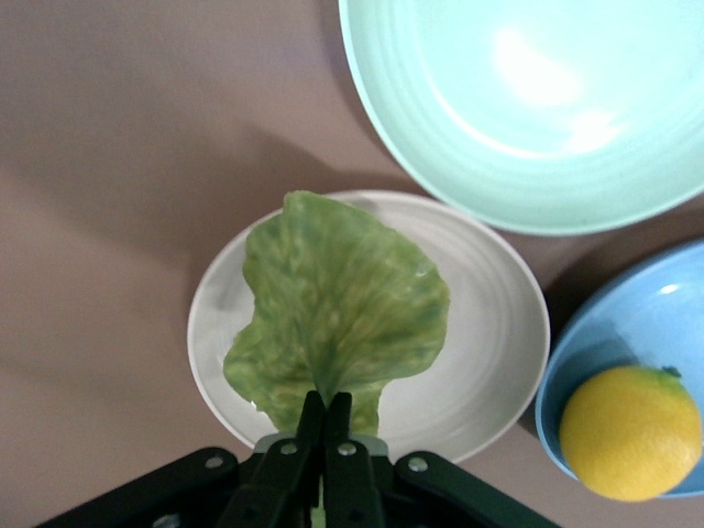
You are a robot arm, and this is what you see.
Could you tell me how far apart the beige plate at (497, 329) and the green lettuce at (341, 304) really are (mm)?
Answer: About 124 mm
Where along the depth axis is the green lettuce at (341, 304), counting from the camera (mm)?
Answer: About 150 mm
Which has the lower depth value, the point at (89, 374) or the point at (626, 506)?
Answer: The point at (89, 374)
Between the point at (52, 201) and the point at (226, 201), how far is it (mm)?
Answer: About 91 mm
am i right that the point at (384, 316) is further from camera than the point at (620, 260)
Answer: Nope
